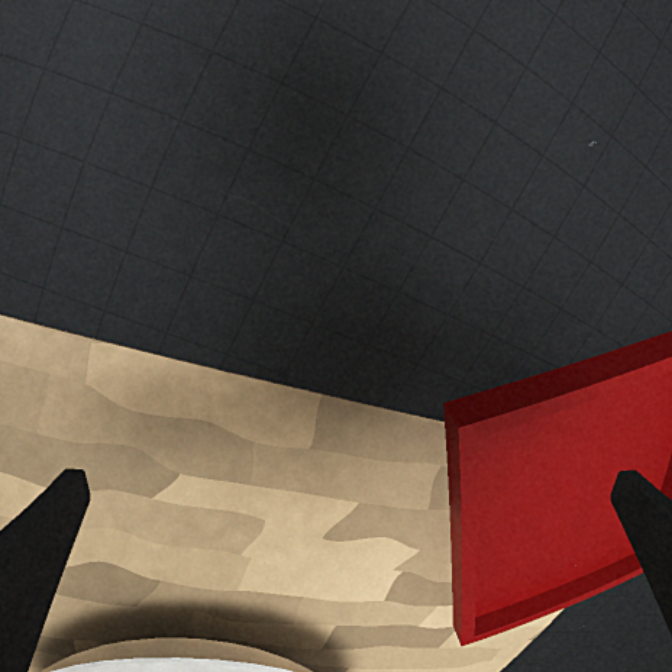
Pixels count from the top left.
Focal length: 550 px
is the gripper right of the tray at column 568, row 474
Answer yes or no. No
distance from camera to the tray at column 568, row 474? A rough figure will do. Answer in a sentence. From the viewpoint of this photo, the tray at column 568, row 474 is 7 inches away.
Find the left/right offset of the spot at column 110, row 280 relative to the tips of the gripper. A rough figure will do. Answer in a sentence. Relative to the jaws, the side-to-side position of the spot at column 110, row 280 is 2 inches to the left.
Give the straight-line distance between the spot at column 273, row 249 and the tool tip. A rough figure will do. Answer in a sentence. The separation between the fingertips and the spot at column 273, row 249 measures 3 inches.
